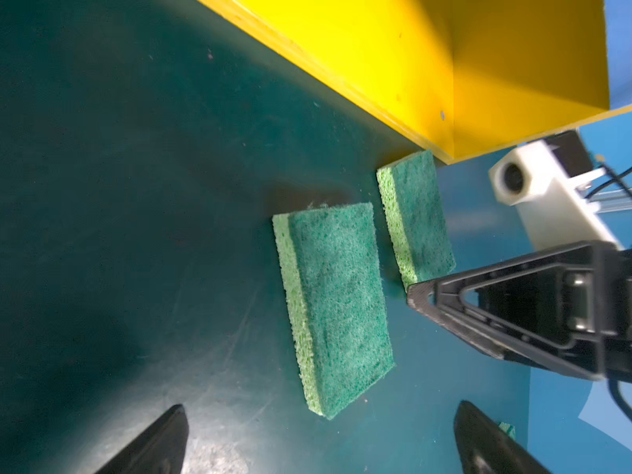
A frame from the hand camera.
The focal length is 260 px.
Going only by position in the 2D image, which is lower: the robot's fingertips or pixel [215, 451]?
Pixel [215, 451].

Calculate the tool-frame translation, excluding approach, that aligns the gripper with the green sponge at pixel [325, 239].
0.2 inches to the right / 1.2 inches up.

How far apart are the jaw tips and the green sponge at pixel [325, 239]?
Approximately 3.4 inches.

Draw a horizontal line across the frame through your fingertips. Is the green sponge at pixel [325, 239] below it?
No.

